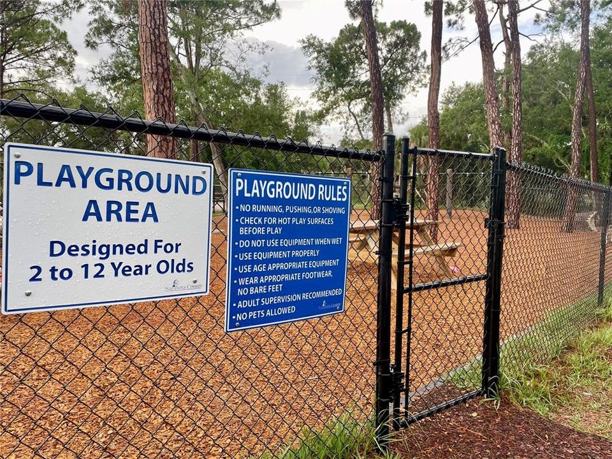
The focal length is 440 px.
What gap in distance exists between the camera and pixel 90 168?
1.41 metres

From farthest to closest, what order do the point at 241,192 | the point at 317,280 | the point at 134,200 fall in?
1. the point at 317,280
2. the point at 241,192
3. the point at 134,200

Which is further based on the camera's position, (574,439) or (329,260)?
(574,439)

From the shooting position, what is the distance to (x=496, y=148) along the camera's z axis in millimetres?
2768

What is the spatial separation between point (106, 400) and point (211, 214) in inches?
75.3

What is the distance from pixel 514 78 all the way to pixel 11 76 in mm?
18558

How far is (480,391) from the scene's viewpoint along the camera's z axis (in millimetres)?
3025

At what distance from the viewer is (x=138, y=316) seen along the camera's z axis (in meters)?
4.78

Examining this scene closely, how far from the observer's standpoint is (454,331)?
462 cm

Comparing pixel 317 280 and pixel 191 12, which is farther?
pixel 191 12

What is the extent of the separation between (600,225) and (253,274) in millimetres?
5795

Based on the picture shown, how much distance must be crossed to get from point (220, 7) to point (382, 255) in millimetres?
15933

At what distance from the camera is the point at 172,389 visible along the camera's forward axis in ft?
10.1

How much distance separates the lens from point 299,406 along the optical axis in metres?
2.97

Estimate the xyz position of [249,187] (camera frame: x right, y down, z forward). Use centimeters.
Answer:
(-23, -17, 181)

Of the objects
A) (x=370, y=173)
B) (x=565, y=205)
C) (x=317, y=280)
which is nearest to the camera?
(x=317, y=280)

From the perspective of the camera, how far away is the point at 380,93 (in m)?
11.4

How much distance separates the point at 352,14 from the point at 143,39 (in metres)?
13.4

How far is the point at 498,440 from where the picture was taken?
2562mm

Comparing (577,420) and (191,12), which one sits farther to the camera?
(191,12)

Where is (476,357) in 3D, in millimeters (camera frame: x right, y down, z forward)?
(1387, 1045, 3555)

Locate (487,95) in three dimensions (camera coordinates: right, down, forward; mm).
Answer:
(5416, -3989, 13055)

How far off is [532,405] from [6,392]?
3.57 meters
